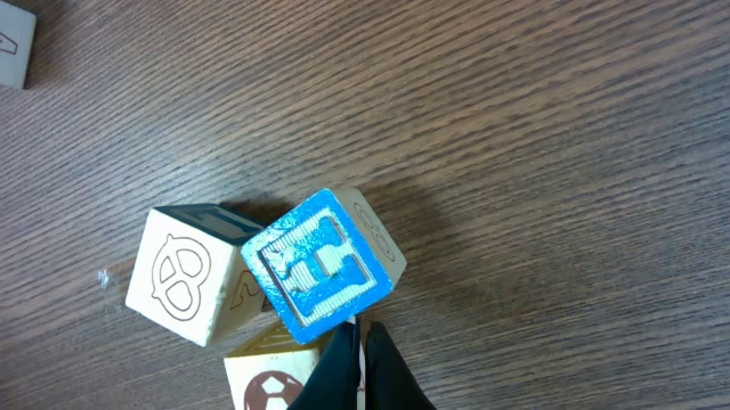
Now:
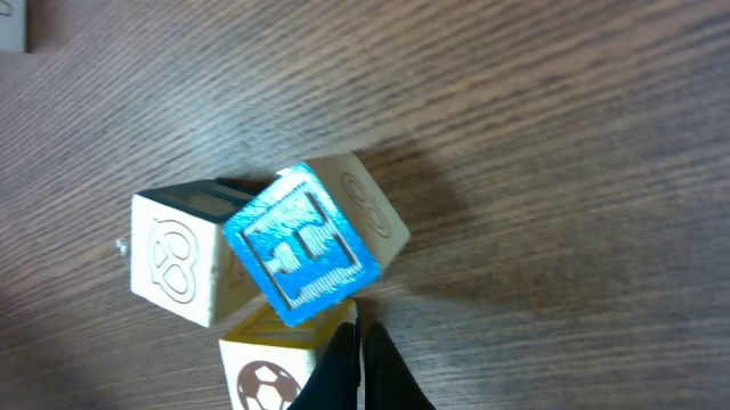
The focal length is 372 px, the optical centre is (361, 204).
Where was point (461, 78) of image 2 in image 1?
[442, 115]
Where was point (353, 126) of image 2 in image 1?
[348, 156]
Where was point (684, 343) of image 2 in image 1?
[641, 336]
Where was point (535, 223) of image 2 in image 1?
[510, 237]
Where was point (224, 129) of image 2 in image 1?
[225, 159]
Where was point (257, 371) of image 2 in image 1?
[264, 384]
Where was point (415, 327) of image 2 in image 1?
[407, 342]
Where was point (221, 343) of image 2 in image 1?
[226, 361]
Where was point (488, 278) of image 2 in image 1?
[473, 289]
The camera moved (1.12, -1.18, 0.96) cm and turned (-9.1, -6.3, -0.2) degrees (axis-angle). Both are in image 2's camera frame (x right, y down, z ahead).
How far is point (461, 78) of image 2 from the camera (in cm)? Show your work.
Same point in image 1: (442, 115)
Lens distortion: small
Without the rotation = (442, 115) rotated by (9.1, 6.3, 0.2) degrees = (492, 46)
Parallax in y = 46 − 78 = -32 px
Pixels from centre = 46 − 204 = -158 px
Depth = (focal length × move down − pixels from centre × move ahead) / parallax = (372 × (-1.18) − (-158) × 0.96) / (-32) = (-438.96 − (-151.68)) / (-32) = -287.28 / (-32) = 9.0 cm
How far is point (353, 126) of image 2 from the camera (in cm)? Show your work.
Same point in image 1: (348, 156)
Lens distortion: small
Without the rotation = (348, 156) rotated by (9.1, 6.3, 0.2) degrees = (390, 94)
Parallax in x = 390 − 353 = 37 px
Pixels from centre = 390 − 361 = 29 px
Depth = (focal length × move right − pixels from centre × move ahead) / parallax = (372 × 1.12 − 29 × 0.96) / 37 = (416.64 − 27.84) / 37 = 388.8 / 37 = 10.5 cm
